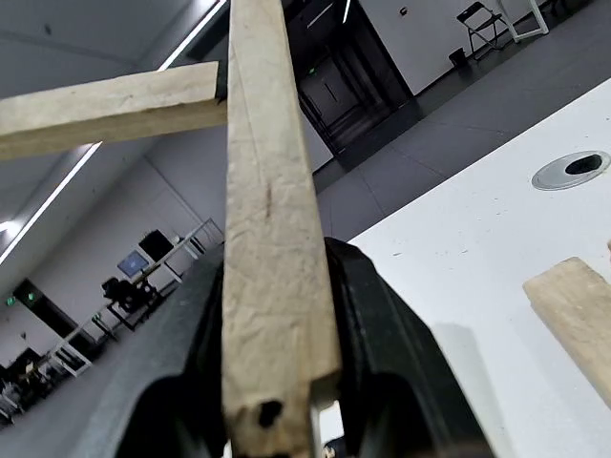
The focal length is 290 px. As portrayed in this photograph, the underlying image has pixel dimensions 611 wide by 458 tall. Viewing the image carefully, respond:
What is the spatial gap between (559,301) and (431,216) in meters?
0.263

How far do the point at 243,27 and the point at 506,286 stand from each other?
263 millimetres

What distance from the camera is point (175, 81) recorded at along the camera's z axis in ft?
0.405

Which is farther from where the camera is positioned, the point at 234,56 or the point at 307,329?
the point at 234,56

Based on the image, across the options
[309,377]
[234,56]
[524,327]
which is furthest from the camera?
[524,327]

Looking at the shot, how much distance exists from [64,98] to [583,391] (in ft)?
0.959

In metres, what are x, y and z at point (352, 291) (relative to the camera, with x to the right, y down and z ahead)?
(0.011, 0.012, 0.064)

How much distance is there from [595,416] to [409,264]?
235 millimetres

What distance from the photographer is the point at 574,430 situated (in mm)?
139

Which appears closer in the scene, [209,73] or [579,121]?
[209,73]

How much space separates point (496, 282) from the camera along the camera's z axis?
0.825ft

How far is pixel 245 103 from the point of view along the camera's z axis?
8.8 centimetres

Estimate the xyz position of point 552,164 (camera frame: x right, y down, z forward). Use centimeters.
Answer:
(29.5, -8.7, 33.8)

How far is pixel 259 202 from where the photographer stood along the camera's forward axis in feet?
0.233

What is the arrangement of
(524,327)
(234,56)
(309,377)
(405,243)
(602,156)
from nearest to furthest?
(309,377)
(234,56)
(524,327)
(602,156)
(405,243)

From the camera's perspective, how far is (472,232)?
334 mm

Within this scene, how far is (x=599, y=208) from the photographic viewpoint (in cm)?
24.2

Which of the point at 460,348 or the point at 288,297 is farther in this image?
the point at 460,348

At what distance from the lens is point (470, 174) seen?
0.464 metres

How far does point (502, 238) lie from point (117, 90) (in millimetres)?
336

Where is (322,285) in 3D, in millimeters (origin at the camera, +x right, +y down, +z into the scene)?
(5, 10, 62)

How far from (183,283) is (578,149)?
446mm

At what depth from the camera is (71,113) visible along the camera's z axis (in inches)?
4.96
